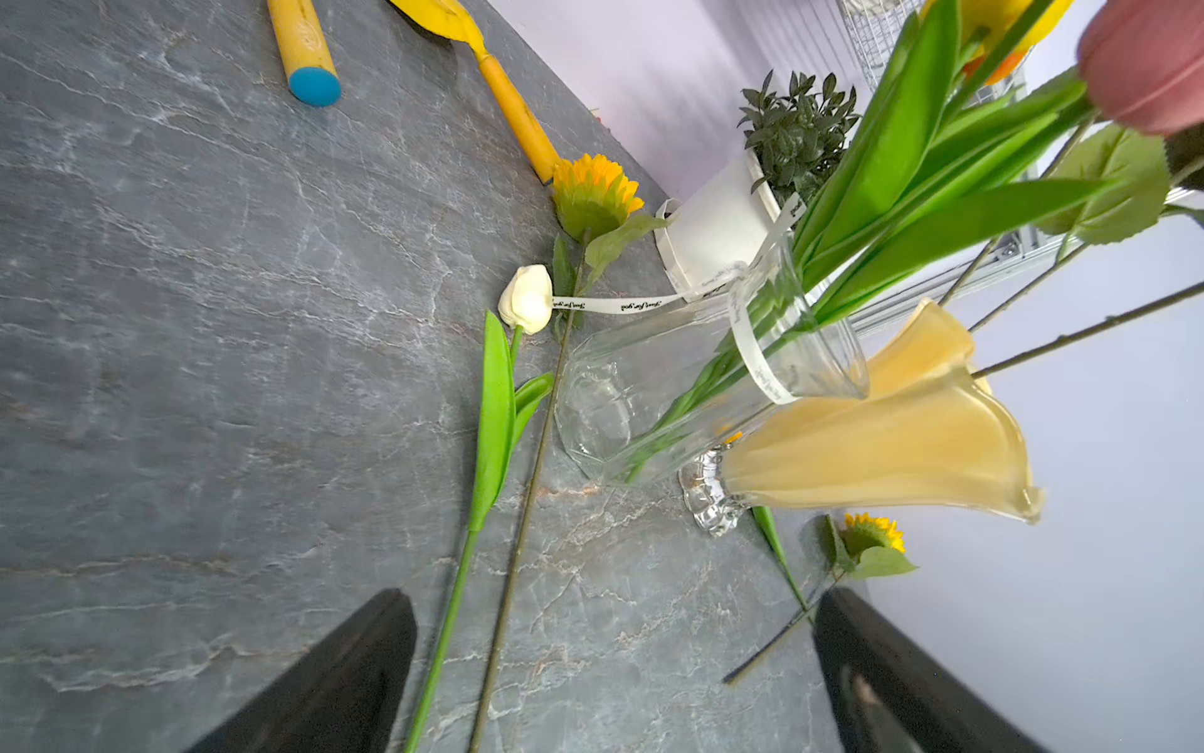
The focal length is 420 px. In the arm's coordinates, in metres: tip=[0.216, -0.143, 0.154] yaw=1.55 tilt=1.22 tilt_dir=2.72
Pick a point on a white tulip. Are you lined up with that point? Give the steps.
White tulip: pixel (525, 297)
Where the gripper would land, going straight down: (362, 635)
Offset right in the image: about 0.037 m
Offset up in the image: about 0.181 m
Image right, in the arm's axes = (cos(yaw), sin(yaw)) = (cos(1.55), sin(1.55)) = (0.021, 1.000)
Image up, in the arm's axes = (-sin(yaw), cos(yaw)) = (-1.000, 0.021)
Move = offset right * image right + offset up * image up = 0.037 * (0.021, 1.000) + 0.181 * (-1.000, 0.021) = (-0.180, 0.041) m
Goal = tip + move = (0.216, -0.143) + (-0.180, 0.041) = (0.036, -0.102) m
Distance to move = sqrt((-0.180)^2 + 0.041^2) = 0.185 m
Lined up (within 0.02 m)? 0.185 >= 0.02, so no
